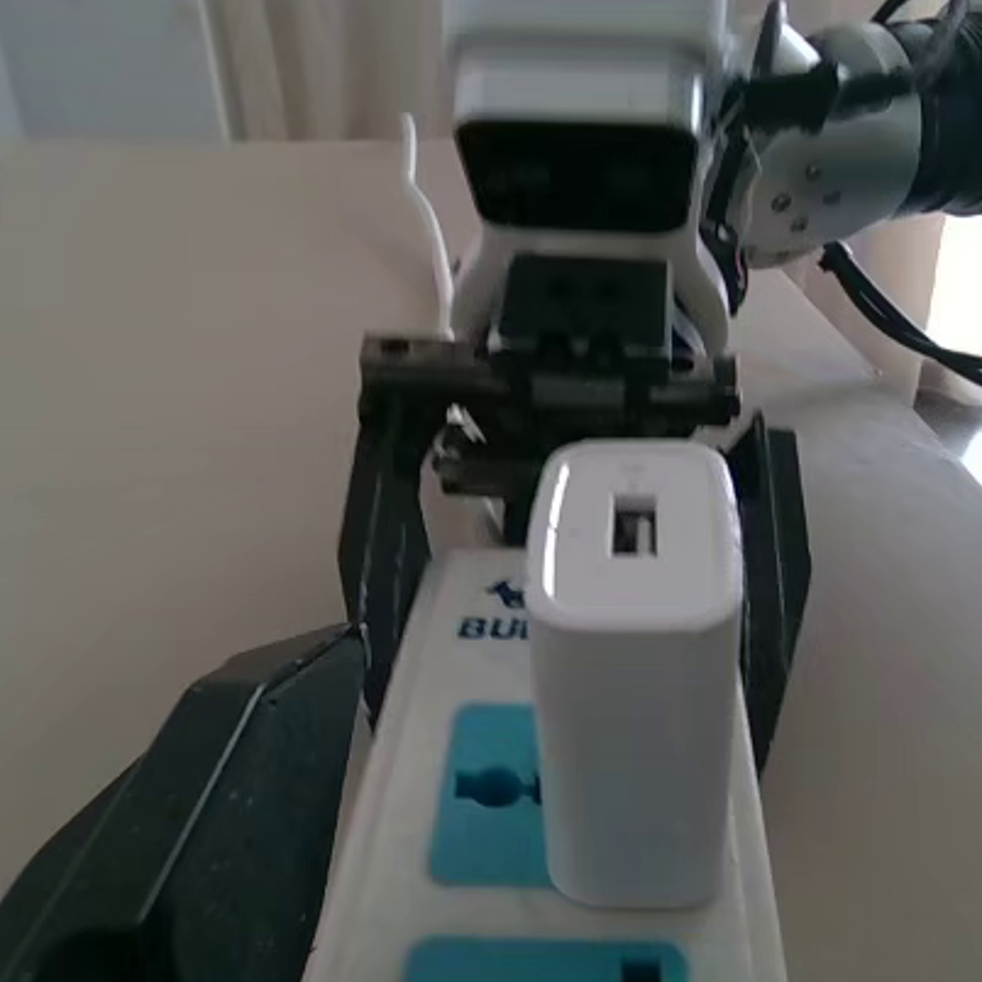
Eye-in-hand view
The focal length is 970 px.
Question: The white charger — how wide is it in reality in m? Roughly is fine.
Answer: 0.02 m

Question: From the image, estimate how long the white charger really is. Report lengths in m. Roughly is fine.
Answer: 0.06 m

